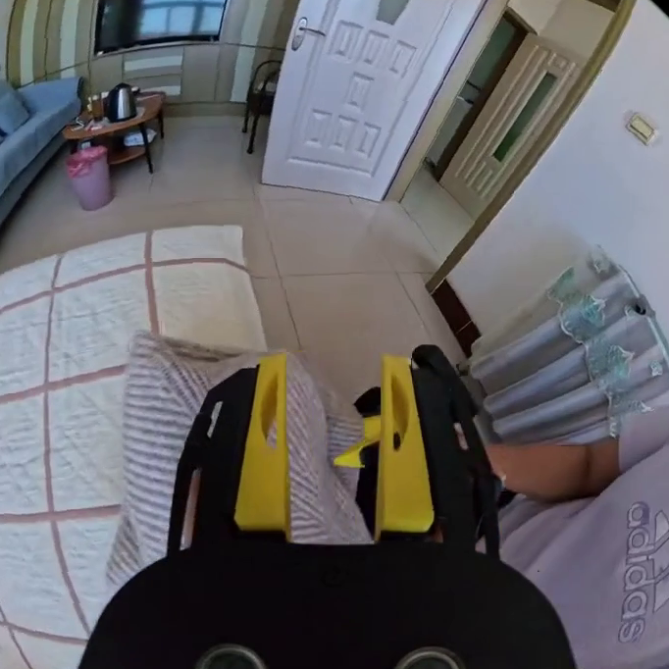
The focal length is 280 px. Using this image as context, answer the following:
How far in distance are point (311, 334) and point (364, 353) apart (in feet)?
0.85

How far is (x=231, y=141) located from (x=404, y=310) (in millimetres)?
2151

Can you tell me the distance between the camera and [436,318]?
5.128ft

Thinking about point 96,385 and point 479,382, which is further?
point 479,382

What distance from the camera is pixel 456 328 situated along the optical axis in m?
1.45

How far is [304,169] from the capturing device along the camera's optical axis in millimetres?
1786

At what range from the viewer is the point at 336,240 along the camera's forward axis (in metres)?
1.67

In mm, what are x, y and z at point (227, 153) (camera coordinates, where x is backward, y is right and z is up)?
(-1920, -861, 1525)

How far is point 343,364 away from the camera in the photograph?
3.945 feet

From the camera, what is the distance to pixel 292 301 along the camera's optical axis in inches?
51.31

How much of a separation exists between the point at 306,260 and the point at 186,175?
46.28 inches

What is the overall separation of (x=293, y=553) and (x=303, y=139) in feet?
6.72

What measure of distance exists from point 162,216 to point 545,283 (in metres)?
1.98

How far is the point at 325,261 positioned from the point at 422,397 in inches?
59.05

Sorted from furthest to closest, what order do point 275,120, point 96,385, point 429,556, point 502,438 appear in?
point 275,120, point 502,438, point 96,385, point 429,556

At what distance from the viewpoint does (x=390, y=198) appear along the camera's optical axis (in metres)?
2.21

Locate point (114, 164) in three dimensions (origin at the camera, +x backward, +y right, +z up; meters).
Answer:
(-1.343, -1.512, 1.253)

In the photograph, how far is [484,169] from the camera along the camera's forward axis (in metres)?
2.41

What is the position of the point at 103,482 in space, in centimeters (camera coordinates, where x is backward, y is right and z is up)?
(-24.5, -30.3, -18.6)

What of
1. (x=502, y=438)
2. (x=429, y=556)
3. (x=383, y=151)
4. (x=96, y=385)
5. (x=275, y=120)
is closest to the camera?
(x=429, y=556)

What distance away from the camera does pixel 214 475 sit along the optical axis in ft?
0.22

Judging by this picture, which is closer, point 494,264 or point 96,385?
point 96,385
